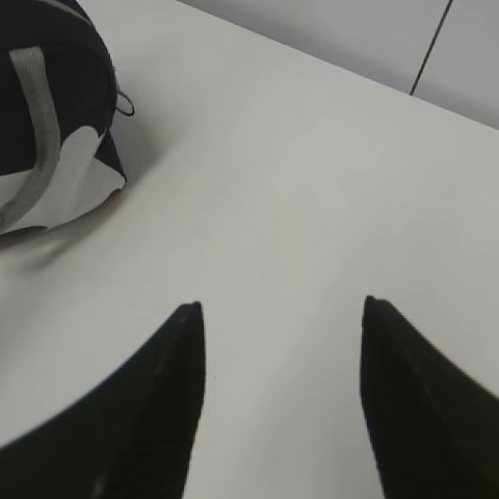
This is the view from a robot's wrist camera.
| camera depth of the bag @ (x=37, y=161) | 0.373 m |
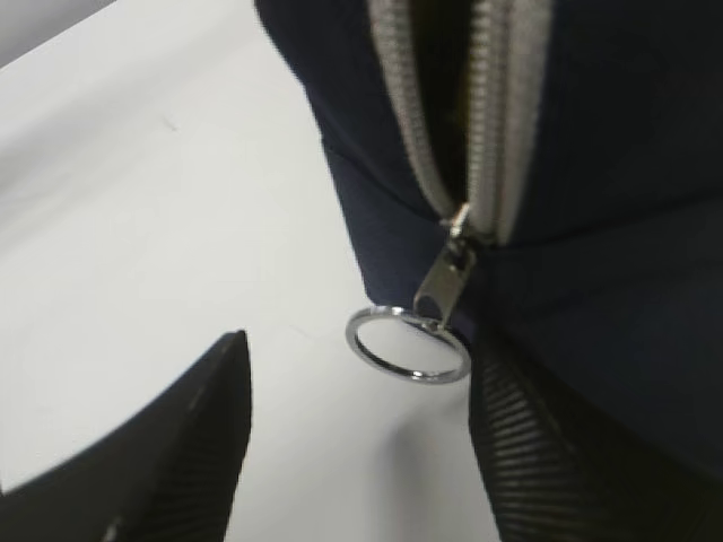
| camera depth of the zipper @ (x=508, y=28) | 0.066 m |
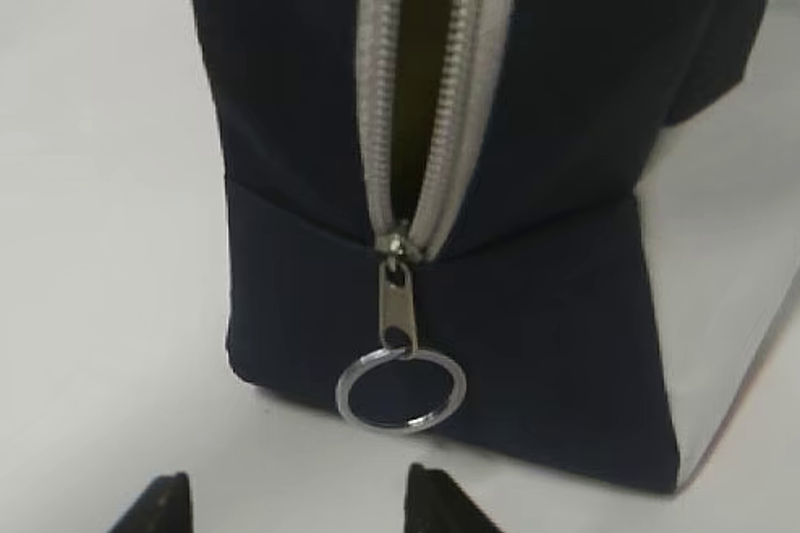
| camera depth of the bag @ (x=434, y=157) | 0.137 m |
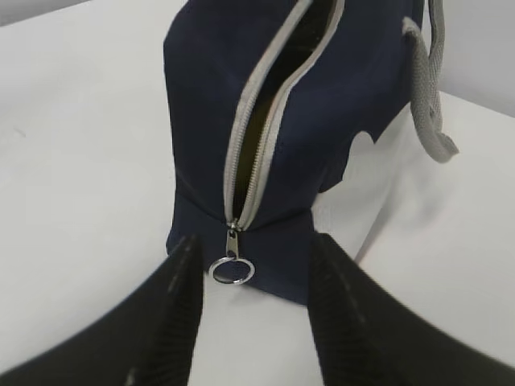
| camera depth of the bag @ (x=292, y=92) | 0.204 m |
